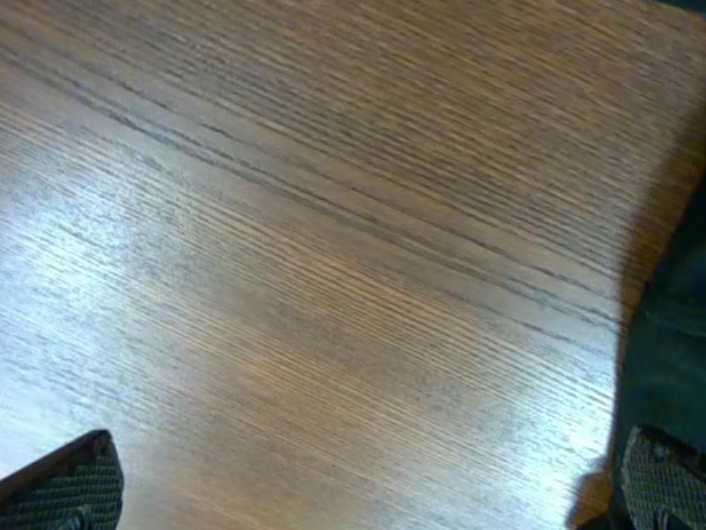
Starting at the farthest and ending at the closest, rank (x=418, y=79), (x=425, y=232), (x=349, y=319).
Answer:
1. (x=349, y=319)
2. (x=425, y=232)
3. (x=418, y=79)

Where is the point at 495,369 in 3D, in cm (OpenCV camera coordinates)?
(5.1, 3.7, 18.3)

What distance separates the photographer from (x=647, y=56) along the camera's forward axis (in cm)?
12.9

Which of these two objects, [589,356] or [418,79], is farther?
[589,356]

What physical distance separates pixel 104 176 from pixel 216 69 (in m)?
0.06

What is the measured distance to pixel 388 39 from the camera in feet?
0.47

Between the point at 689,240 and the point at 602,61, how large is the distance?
0.184ft

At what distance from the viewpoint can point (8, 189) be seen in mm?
199

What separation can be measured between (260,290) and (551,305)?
102mm

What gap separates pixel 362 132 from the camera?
0.512 feet

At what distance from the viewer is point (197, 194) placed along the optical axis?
0.590 ft

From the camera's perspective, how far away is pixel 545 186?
5.90 inches

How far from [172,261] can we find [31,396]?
12.3cm

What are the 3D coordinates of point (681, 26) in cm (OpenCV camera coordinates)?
(8.1, -5.9, 12.4)

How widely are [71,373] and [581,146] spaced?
0.753ft

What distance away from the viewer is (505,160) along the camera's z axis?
0.15 meters

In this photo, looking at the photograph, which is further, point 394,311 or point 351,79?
point 394,311

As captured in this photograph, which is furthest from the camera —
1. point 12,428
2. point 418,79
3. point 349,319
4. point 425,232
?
point 12,428

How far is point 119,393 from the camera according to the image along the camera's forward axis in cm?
23.7

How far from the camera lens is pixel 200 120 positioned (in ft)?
0.55

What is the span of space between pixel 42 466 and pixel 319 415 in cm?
14.3

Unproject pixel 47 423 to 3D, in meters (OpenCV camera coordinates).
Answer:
(-0.151, 0.078, 0.261)

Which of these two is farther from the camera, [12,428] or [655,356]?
[12,428]
